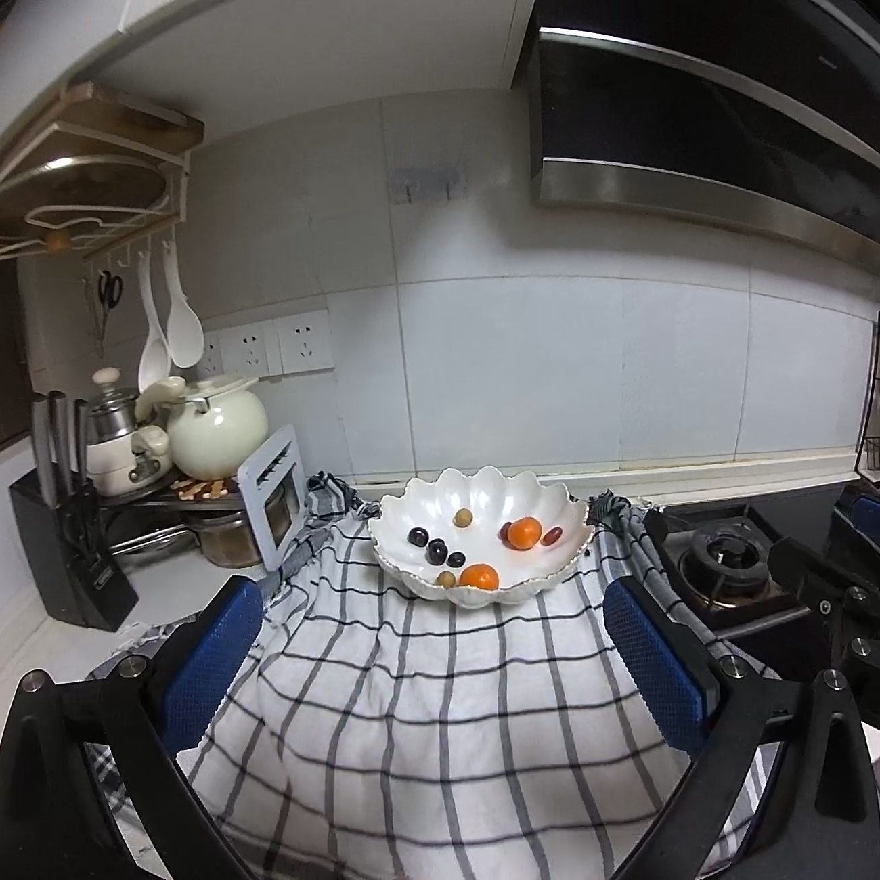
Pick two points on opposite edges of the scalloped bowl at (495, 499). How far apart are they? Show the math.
Actual size ≈ 27.3 cm
Opposite edges: (373, 544), (591, 529)
Apparent size = √((591 - 373)² + (544 - 529)²) = 219 px
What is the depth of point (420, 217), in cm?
52.0
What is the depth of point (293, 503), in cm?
66.3
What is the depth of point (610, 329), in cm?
56.7
